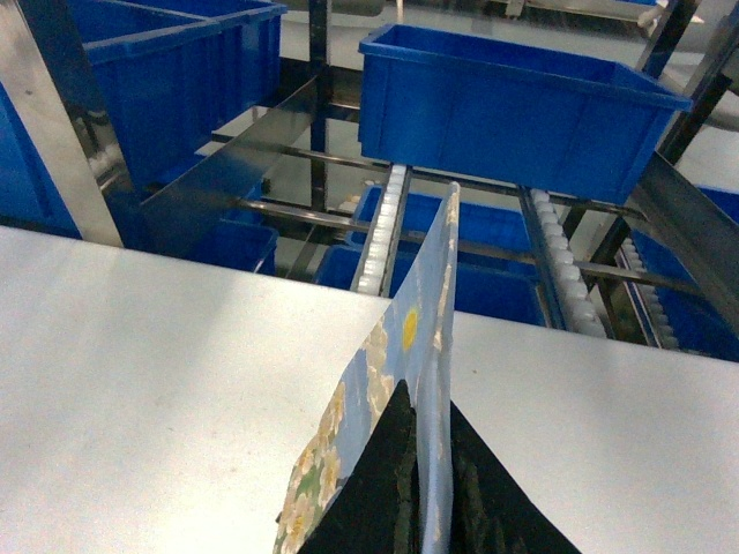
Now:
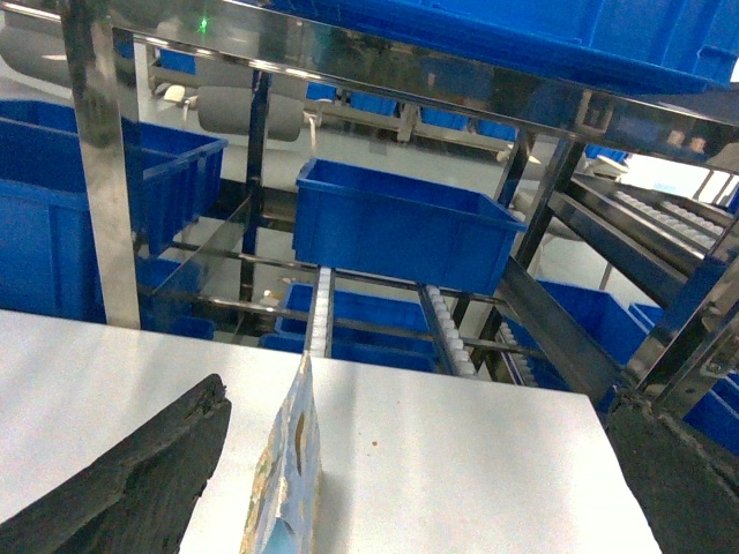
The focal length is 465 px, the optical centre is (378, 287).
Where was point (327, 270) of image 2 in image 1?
[401, 168]
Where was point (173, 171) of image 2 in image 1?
[194, 35]
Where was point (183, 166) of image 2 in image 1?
[210, 30]
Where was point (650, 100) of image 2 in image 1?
out of view
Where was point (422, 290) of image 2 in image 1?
[524, 195]
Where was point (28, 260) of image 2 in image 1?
out of view
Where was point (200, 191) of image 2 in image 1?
[251, 70]
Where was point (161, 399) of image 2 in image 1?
[129, 350]
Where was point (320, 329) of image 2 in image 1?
[380, 247]
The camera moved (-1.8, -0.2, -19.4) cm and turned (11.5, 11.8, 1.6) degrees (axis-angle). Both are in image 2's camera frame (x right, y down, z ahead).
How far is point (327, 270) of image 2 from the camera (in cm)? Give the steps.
Same point in image 1: (401, 168)
Lens distortion: small
With the camera's turn undone = (401, 168) rotated by (-11.5, -11.8, -1.6) degrees = (303, 264)
Parallax in x = 303 - 327 = -24 px
Pixels from centre = 303 - 378 = -75 px
Depth = (focal length * move right - pixels from centre * move ahead) / parallax = (465 * (-1.8) - (-75) * (-19.4)) / (-24) = (-837 - 1455) / (-24) = -2292 / (-24) = 95.5 cm
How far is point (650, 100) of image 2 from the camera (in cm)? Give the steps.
Same point in image 1: out of view, so can't triangulate
Estimated depth ≈ 40.8 cm
